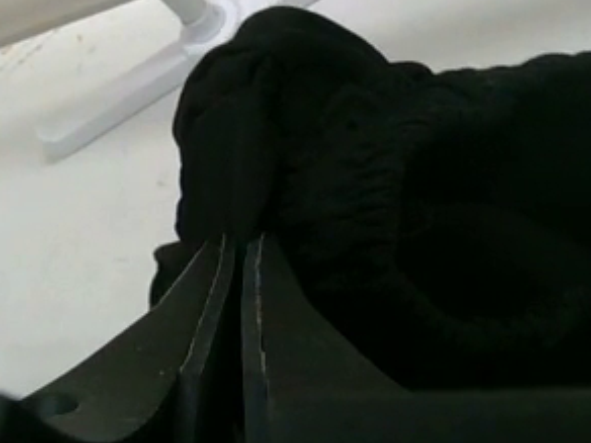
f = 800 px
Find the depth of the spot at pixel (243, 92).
6.5 in

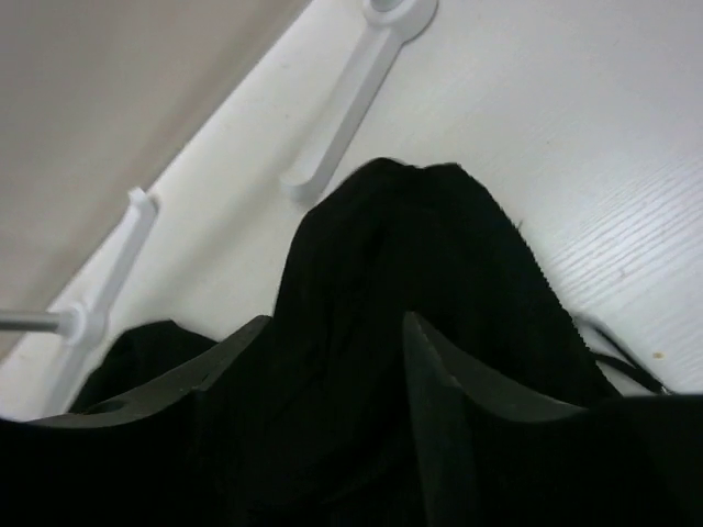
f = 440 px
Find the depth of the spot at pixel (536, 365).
9.5 in

